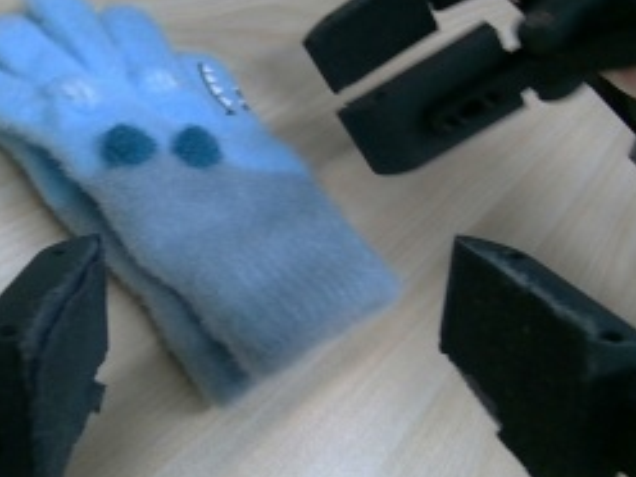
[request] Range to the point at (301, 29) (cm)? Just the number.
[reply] 25.2
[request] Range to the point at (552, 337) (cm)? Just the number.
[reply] 8.0
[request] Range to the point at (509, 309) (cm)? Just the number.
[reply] 8.8
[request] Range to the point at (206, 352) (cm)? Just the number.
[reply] 12.9
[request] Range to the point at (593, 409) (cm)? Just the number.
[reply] 7.5
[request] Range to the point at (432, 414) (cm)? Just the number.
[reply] 18.3
